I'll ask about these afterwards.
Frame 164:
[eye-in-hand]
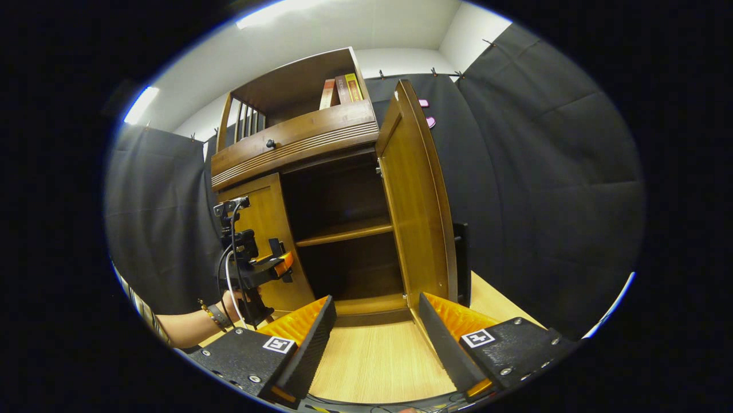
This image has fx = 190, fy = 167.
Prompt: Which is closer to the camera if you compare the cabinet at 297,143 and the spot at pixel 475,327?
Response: spot at pixel 475,327

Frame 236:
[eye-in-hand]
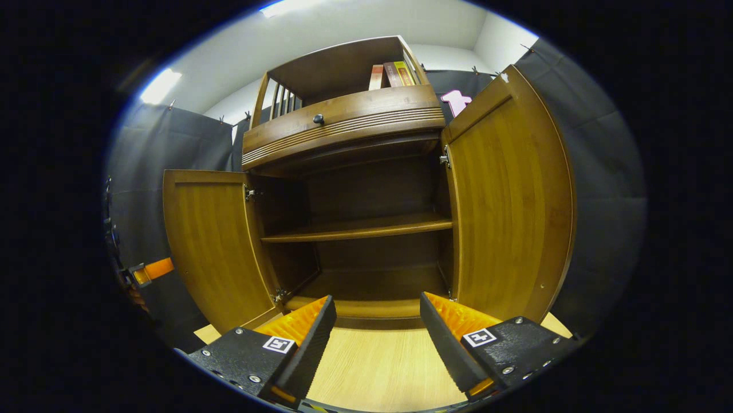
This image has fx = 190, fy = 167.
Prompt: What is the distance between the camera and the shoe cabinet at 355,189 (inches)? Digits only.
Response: 31.5

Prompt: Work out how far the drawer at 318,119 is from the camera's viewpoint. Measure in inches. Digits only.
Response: 14.7

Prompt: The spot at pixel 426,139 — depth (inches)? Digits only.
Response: 14.6

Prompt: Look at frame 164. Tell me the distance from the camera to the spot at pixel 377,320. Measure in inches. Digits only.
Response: 20.9

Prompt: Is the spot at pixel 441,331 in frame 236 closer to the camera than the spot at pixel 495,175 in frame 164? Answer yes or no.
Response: Yes.

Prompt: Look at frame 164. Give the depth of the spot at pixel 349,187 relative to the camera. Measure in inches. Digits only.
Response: 32.8

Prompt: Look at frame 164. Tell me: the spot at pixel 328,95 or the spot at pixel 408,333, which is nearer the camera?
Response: spot at pixel 408,333

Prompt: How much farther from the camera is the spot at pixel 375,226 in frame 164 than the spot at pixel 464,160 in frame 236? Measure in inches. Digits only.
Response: 8.7

